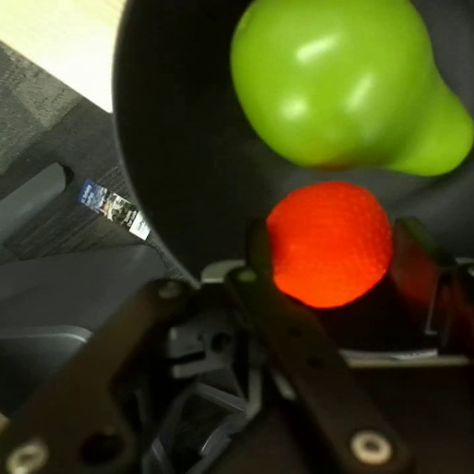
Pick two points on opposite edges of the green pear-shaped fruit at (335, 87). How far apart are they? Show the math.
Actual size ≈ 7.5 cm
Edges: (235, 87), (447, 87)
Size in the image = 447 - 235 = 212 px
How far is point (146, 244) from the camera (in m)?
1.353
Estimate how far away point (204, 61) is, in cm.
18.1
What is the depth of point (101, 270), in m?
1.235
